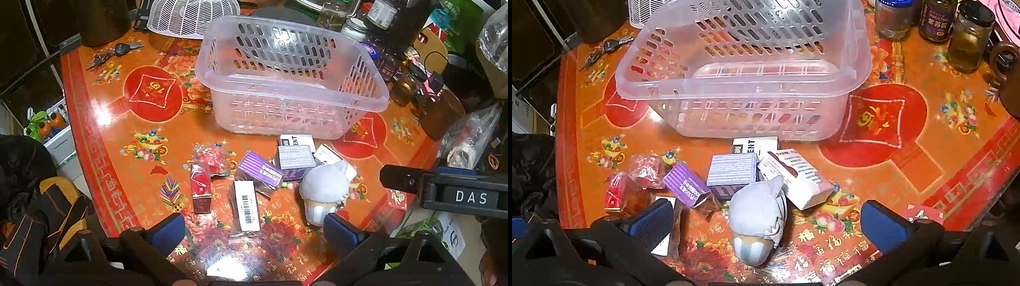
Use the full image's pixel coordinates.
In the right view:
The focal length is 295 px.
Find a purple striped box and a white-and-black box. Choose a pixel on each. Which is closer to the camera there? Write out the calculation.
Purple striped box: at (685, 186), depth: about 31.5 cm
White-and-black box: at (754, 146), depth: about 36.2 cm
Compare the depths: 31.5 < 36.2
Closer: purple striped box
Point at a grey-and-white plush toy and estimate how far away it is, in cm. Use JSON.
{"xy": [759, 224], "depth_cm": 25.9}
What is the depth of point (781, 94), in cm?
27.0
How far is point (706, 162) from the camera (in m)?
0.386
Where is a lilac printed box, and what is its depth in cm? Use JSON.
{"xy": [731, 171], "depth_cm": 32.1}
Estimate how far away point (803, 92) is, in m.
0.264
